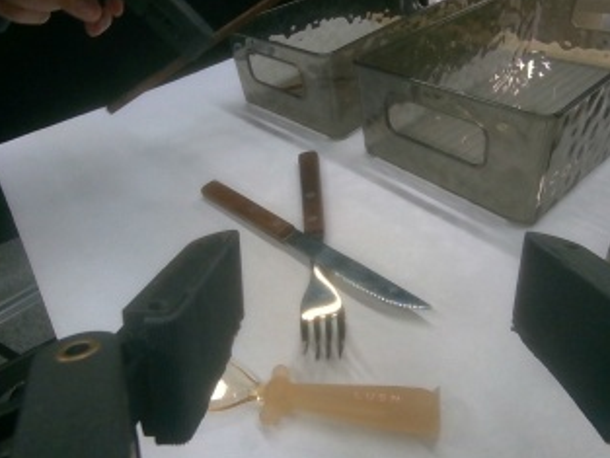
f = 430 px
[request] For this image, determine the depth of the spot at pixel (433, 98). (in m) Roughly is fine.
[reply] 0.26 m.
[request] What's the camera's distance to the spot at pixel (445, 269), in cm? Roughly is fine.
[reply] 24 cm.
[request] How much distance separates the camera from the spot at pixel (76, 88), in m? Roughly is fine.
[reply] 0.97 m.
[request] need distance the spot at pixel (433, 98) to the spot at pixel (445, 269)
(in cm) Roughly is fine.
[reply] 11 cm.
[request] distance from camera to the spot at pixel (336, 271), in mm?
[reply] 247 mm.
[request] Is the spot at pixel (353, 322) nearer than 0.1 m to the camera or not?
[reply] No.
